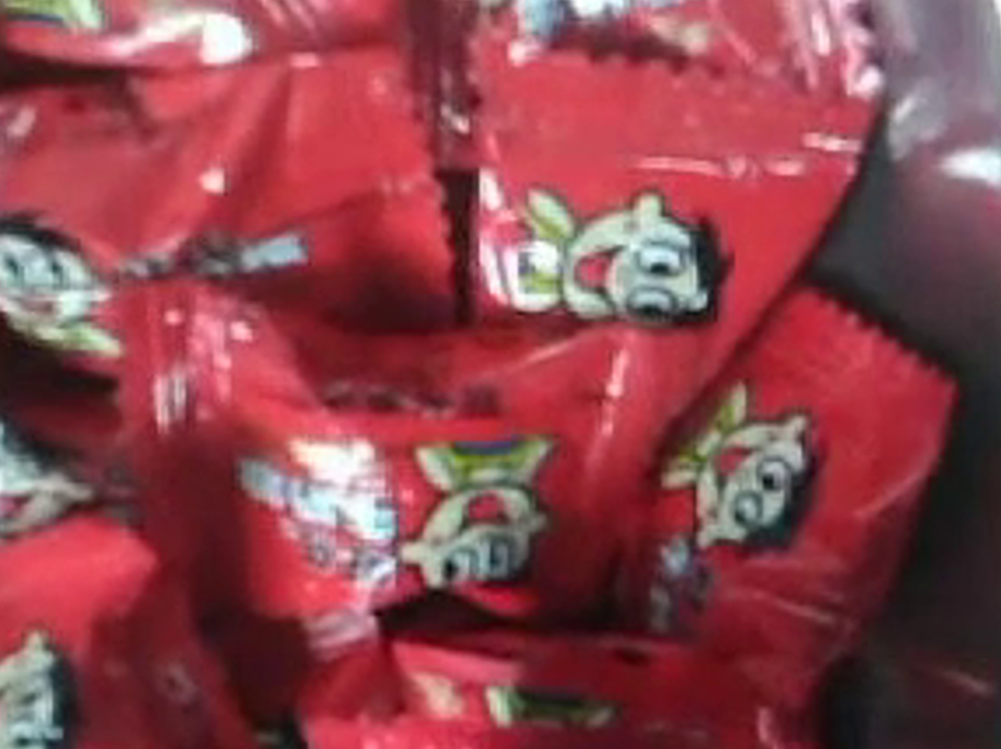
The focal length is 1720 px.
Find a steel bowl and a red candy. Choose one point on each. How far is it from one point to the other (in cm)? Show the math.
Steel bowl: at (999, 225), depth ~ 11.8 cm
Red candy: at (799, 470), depth ~ 13.4 cm
Difference in the image plane ~ 2.0 cm
Depth difference = 13.4 - 11.8 = 1.6 cm
Distance = sqrt(difference in the image plane**2 + depth difference**2) = sqrt(2.0**2 + 1.6**2) = 2.6 cm
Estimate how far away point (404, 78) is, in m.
0.124
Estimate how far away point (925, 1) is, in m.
0.116
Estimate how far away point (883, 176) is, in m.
0.131
